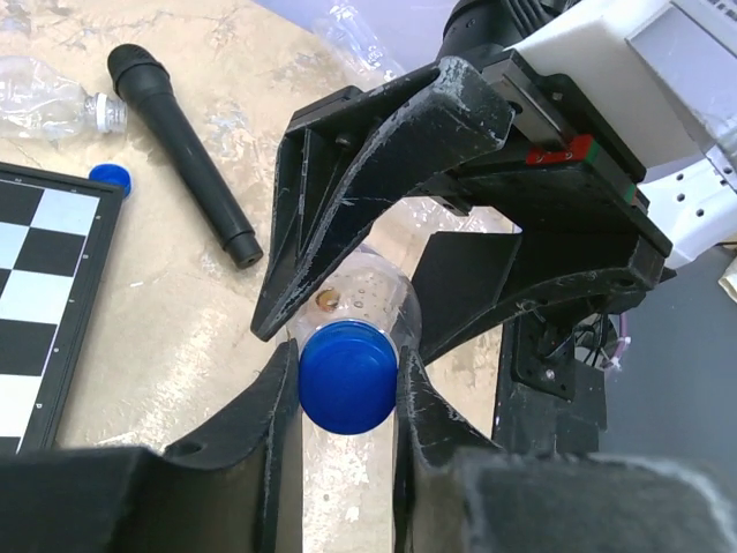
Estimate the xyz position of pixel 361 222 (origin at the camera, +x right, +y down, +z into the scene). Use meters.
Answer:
(-0.002, -0.016, 0.137)

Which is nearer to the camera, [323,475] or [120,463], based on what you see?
[120,463]

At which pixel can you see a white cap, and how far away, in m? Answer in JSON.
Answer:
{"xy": [103, 113], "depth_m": 0.374}

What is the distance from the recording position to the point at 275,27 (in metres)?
0.572

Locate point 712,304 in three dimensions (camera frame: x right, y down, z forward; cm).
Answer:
(47.8, 3.8, 61.0)

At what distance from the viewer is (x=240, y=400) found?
0.098 meters

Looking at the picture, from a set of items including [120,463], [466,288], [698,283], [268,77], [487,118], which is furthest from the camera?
[698,283]

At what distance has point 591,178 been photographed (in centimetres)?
12.5

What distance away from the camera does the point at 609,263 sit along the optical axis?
0.145m

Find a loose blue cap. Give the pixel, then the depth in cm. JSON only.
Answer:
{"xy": [110, 177], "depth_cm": 36.8}

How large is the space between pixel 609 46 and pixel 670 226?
29.8 centimetres

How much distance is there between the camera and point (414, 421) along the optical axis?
3.37 inches

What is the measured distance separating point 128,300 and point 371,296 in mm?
253

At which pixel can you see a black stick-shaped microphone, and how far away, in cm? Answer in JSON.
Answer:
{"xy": [185, 150], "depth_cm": 38.6}

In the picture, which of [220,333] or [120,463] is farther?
[220,333]

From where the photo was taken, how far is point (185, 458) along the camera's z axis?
0.064m

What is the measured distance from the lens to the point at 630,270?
5.56 inches

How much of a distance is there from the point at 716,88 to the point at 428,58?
23.10 inches

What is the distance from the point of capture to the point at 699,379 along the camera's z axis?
525 millimetres

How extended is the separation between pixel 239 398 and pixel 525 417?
0.377 metres
